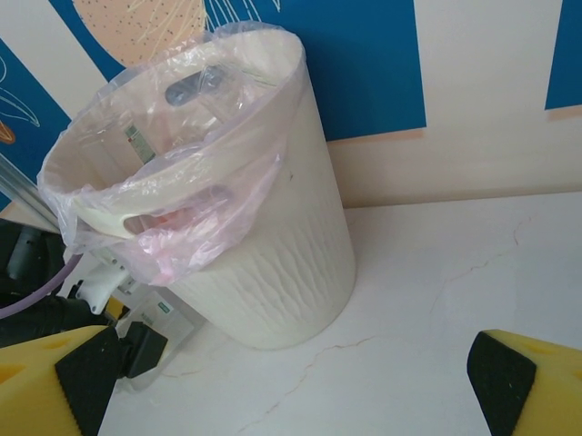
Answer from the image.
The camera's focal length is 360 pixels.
Hey, which is nearer the camera, the spot at pixel [566, 362] or the spot at pixel [147, 84]?
spot at pixel [566, 362]

Tell me how far it is between the spot at pixel [279, 45] and the spot at pixel [129, 385]. Give it in m. Number only.
0.472

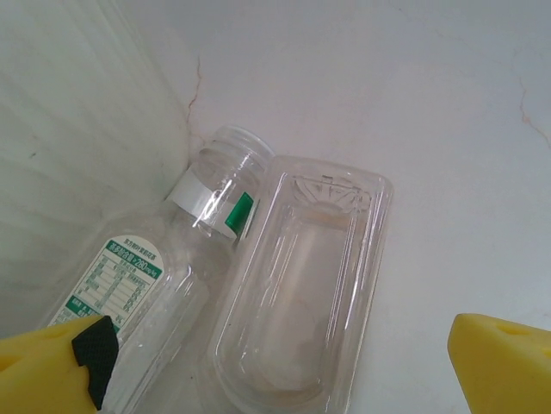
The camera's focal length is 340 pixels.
Hey, which is nearer the camera, the spot at pixel [484, 122] or the spot at pixel [385, 308]?
spot at pixel [385, 308]

Tell me how far it is between the spot at pixel [69, 85] and the spot at pixel [385, 308]. Give it in m. Number only.
0.162

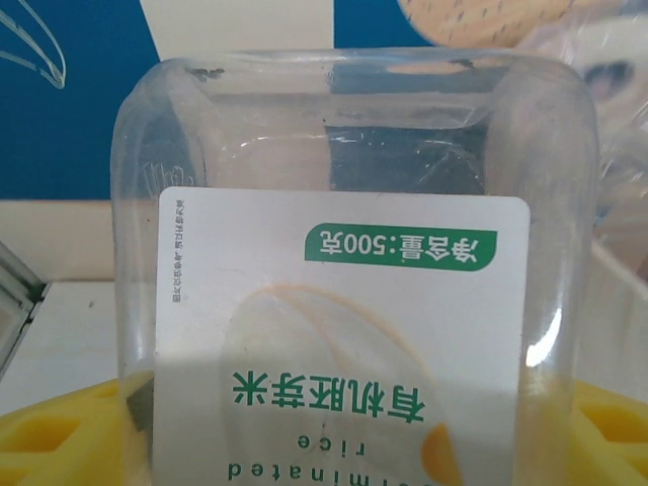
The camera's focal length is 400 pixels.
Hey, which is nearer the camera, the spot at pixel [237, 347] or the spot at pixel [288, 20]?
spot at pixel [237, 347]

Tell me how far it is between the spot at pixel [104, 35] and the spot at pixel [630, 425]. Give it in m. Number only.
0.333

